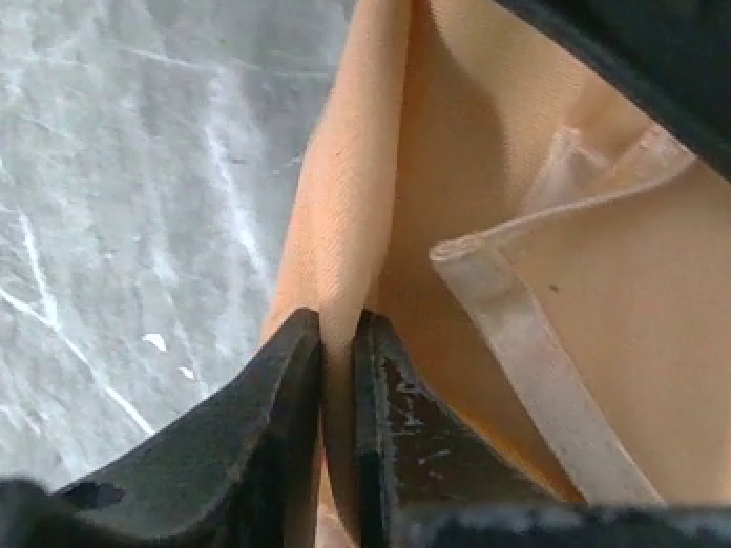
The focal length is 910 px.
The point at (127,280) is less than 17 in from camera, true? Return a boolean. true
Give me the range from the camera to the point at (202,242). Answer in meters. The point at (202,242) sits about 0.192 m away.
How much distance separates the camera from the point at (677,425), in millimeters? Estimated at 139 mm.
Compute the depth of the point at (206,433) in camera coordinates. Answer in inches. Close to 3.7 in.
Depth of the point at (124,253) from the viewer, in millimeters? About 206 mm.
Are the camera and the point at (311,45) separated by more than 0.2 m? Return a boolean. false
